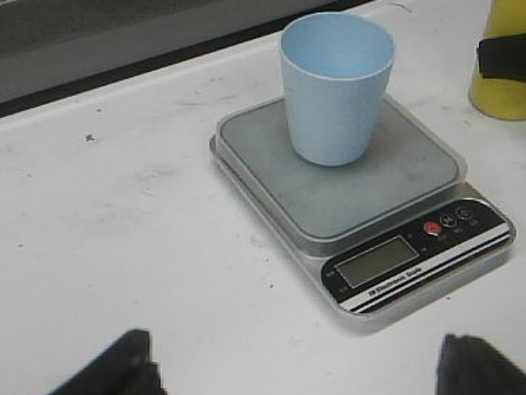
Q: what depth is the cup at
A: The cup sits 18.3in from the camera.
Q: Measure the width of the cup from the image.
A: The cup has a width of 2.5in.
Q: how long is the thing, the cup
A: The physical length of the cup comes to roughly 4.0in.
